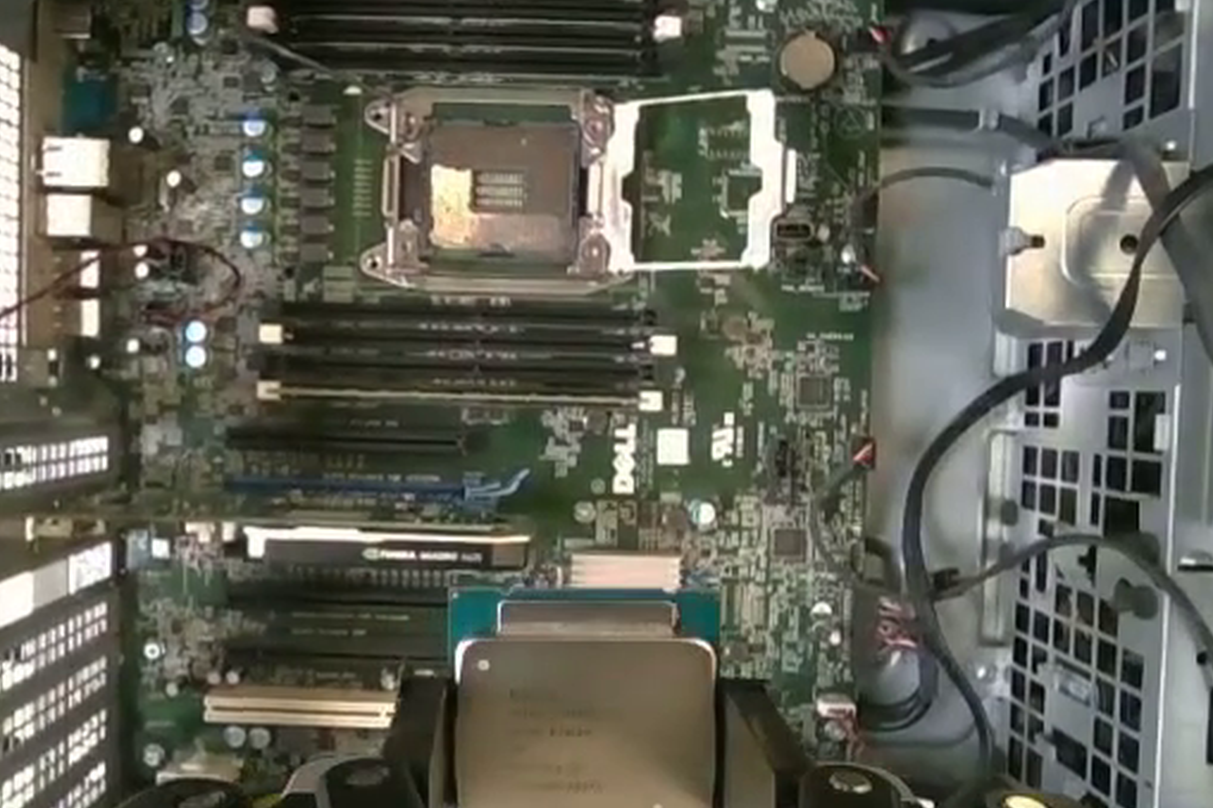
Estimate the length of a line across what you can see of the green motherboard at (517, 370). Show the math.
Physical size ≈ 28.2 cm
Opposite edges: (129, 367), (868, 374)
Size in the image = sqrt((868 - 129)^2 + (374 - 367)^2) = 739 px
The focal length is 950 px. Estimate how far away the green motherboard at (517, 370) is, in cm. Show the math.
Depth = focal length * physical size / size in the image = 950 * 28.2 / 739 = 36.3 cm
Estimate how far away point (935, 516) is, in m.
0.376
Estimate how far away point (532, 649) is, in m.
0.154
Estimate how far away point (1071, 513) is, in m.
0.332
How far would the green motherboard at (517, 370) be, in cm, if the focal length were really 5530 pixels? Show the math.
Depth = focal length * physical size / size in the image = 5530 * 28.2 / 739 = 211.0 cm
